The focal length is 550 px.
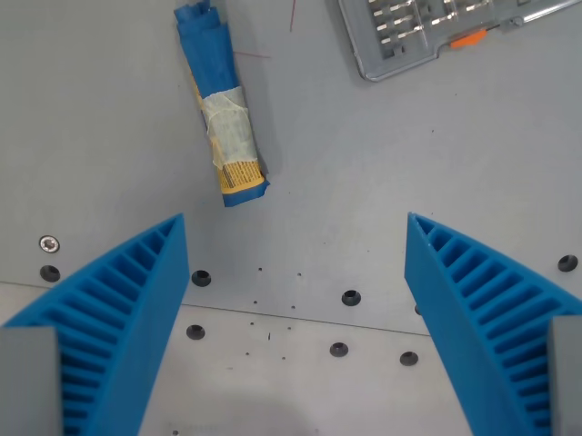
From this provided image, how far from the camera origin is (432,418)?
1.905 feet

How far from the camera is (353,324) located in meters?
0.53

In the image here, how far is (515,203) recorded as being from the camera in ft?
1.56

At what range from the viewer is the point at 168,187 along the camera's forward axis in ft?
1.53

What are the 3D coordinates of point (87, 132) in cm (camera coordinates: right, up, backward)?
(-16.5, 7.3, -44.3)

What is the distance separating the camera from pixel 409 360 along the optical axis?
0.55 metres

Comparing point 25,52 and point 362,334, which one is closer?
point 25,52

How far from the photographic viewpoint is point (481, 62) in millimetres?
424

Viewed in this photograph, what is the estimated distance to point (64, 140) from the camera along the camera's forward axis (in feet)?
1.46

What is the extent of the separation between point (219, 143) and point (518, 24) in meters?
0.23

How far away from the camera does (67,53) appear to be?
41.5cm

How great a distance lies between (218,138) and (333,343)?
0.781 feet

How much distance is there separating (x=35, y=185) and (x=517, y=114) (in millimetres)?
398

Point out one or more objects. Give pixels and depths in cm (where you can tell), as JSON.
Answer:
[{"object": "blue bag", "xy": [221, 104], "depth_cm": 40.5}, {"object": "grey table", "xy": [382, 163], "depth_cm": 45.9}, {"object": "clear case", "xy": [427, 32]}]

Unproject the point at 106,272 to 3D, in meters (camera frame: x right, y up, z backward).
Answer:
(-0.040, -0.010, -0.119)

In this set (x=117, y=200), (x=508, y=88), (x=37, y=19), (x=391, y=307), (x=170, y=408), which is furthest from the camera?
(x=170, y=408)

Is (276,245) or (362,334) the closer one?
(276,245)

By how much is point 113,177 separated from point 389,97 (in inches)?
9.27
